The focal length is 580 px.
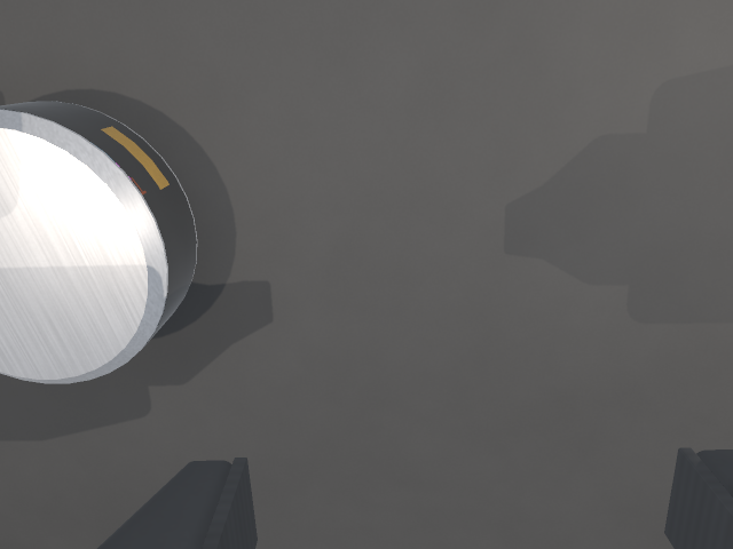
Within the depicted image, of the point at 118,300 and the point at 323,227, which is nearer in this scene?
the point at 118,300

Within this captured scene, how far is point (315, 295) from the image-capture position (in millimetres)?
202

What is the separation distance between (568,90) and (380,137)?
0.190ft

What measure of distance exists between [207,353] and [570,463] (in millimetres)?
144

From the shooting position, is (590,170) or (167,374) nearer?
(590,170)

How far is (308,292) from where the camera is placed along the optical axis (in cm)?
20.2

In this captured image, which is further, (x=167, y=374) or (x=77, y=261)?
(x=167, y=374)

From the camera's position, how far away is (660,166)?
0.180m

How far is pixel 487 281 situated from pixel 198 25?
0.122m

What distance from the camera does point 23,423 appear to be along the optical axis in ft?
0.754

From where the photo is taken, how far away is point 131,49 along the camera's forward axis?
0.176 m

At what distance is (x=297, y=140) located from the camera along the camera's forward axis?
183 millimetres

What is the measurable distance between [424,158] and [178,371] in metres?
0.120

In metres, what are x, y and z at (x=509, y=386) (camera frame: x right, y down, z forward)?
(0.052, 0.041, 0.211)

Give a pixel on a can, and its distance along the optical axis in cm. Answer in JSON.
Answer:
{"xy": [85, 243], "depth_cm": 16.2}

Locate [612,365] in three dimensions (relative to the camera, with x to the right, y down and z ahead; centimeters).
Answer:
(8.7, 3.2, 20.6)

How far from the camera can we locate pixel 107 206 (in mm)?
158

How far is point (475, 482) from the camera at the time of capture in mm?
228
